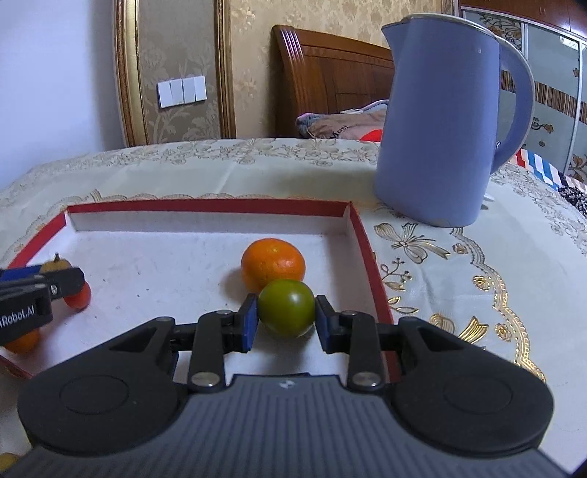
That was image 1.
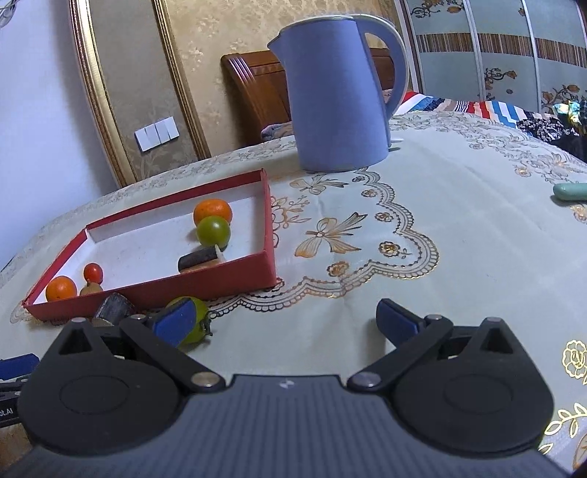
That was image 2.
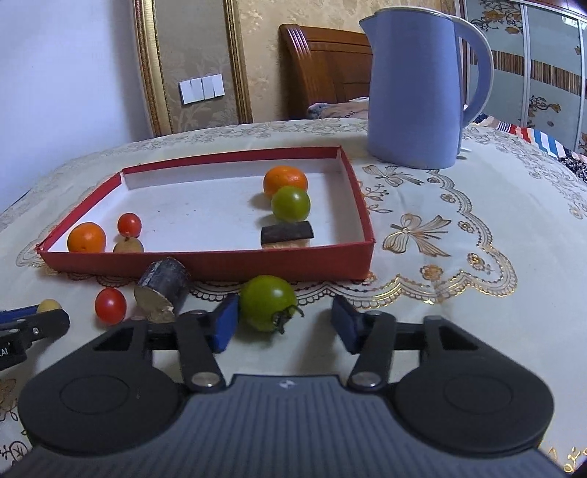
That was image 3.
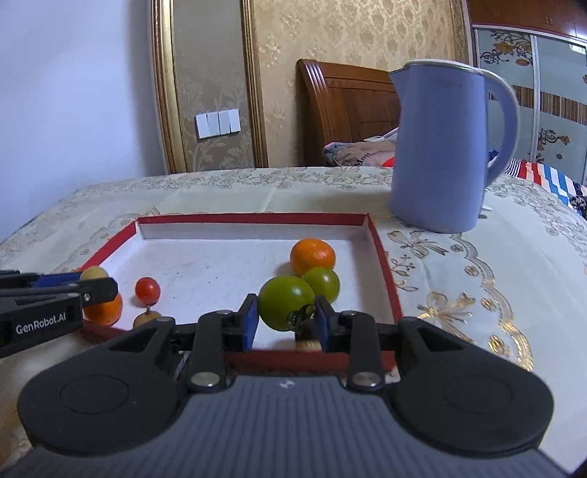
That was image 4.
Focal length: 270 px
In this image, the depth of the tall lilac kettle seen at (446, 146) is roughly 29.9 cm.
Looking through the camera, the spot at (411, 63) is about 28.6 cm away.
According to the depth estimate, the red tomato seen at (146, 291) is 23.5 cm from the camera.
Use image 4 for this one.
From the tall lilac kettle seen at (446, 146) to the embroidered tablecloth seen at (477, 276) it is 16.7 cm.
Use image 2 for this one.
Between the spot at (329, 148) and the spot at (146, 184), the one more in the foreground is the spot at (329, 148).
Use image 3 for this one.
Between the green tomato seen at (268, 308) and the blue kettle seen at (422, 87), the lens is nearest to the green tomato.
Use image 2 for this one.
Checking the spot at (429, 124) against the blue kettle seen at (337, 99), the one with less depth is the blue kettle seen at (337, 99).
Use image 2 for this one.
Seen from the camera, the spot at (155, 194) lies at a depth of 50.5 cm.
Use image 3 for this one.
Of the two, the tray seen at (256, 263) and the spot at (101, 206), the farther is the spot at (101, 206).
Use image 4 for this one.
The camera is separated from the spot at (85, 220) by 44.8 cm.
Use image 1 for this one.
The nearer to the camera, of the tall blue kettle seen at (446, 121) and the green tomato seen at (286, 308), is the green tomato.
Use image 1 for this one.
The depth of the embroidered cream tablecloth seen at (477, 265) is 21.7 cm.
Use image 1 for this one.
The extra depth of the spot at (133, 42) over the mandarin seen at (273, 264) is 39.5 cm.
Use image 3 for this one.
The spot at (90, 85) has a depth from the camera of 67.1 cm.
